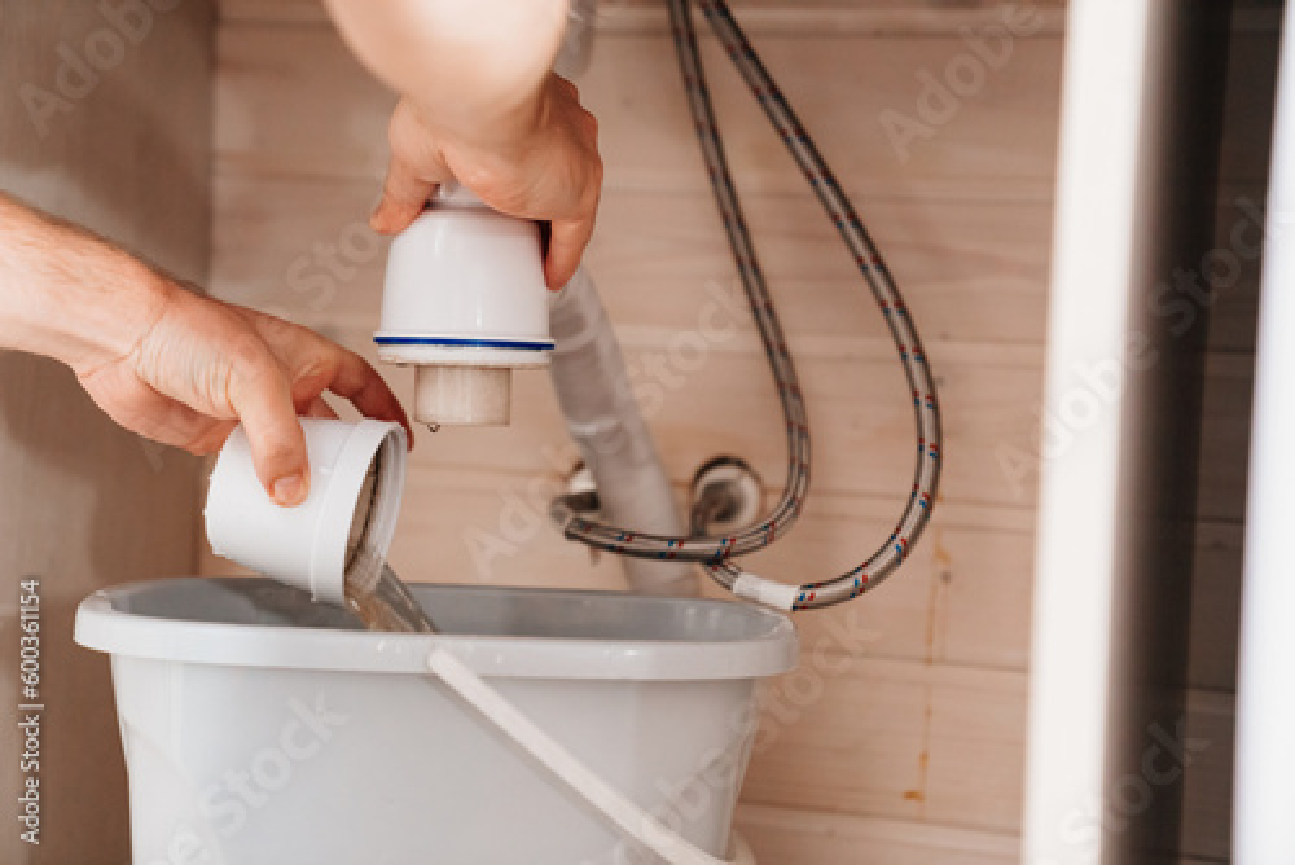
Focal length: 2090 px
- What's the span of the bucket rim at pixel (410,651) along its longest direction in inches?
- Roughly 13.4 in
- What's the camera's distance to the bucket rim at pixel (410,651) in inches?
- Roughly 38.8 in
